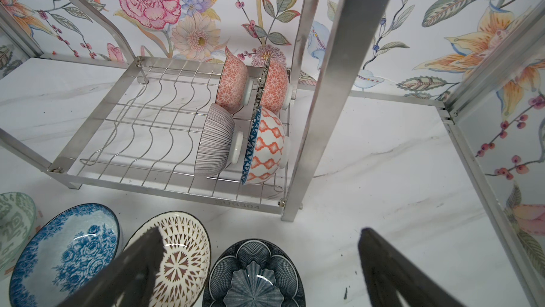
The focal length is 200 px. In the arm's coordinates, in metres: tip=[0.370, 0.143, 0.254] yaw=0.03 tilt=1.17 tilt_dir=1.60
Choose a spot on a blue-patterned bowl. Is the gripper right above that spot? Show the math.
Blue-patterned bowl: pixel (255, 283)
Where the gripper would land: (258, 281)
Offset right in the image ≈ -0.004 m
Offset up in the image ≈ -0.002 m
Image right, in the arm's axes = (cos(yaw), sin(yaw)) = (cos(0.03), sin(0.03)) = (1.000, 0.030)
Image up, in the arm's axes = (-sin(yaw), cos(yaw)) = (-0.030, 1.000)
Move = offset right × image right + offset up × image up = -0.004 × (1.000, 0.030) + (-0.002) × (-0.030, 1.000) = (-0.004, -0.002) m
Target = tip + move = (0.370, 0.143) + (-0.004, -0.002) = (0.366, 0.141) m
Distance to move = √((-0.004)² + (-0.002)²) = 0.004 m
Lined up (within 0.02 m)? 0.004 < 0.02, so yes
